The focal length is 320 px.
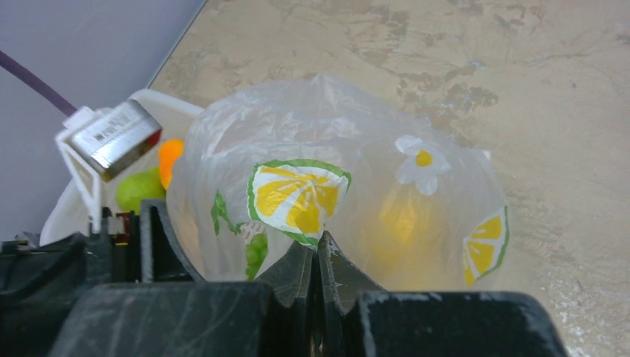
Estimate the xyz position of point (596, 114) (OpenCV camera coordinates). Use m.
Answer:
(0.301, -0.075, 0.349)

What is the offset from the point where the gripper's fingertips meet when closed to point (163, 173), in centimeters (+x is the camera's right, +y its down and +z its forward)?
(-22.5, -4.0, 31.3)

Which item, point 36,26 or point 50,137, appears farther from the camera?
point 50,137

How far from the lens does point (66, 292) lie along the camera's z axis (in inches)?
6.36

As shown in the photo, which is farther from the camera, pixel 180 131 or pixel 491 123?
pixel 180 131

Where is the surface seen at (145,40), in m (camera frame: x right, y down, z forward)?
(-0.365, -0.296, 0.663)

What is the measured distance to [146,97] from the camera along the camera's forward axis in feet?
1.50

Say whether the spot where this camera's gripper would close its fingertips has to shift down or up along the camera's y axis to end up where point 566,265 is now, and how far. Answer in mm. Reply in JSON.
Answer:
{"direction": "down", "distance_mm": 55}

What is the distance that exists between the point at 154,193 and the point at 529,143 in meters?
0.49

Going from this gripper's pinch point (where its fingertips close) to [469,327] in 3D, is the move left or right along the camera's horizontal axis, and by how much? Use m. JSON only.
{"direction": "right", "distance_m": 0.016}

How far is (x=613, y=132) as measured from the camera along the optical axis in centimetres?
33.8

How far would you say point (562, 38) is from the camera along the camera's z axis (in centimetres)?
39.0

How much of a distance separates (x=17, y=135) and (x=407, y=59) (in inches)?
26.02

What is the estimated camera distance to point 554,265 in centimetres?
31.8

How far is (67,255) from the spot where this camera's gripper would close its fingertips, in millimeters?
134

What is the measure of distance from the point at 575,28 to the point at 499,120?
0.15 meters

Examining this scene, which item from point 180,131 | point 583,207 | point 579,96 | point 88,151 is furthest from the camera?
point 180,131

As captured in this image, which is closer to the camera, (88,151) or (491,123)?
(88,151)

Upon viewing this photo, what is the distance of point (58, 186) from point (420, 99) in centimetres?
69.5

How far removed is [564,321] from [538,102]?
0.24 m

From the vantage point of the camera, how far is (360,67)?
0.48 meters

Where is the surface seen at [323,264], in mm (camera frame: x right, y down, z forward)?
(1, 25, 98)

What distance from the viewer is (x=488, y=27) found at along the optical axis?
0.43 m

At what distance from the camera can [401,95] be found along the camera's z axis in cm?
44.0

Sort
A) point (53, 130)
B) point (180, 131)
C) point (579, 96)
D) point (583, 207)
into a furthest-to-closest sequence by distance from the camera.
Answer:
point (53, 130)
point (180, 131)
point (579, 96)
point (583, 207)

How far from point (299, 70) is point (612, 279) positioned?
0.47 meters

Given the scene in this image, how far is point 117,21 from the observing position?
2.004 feet
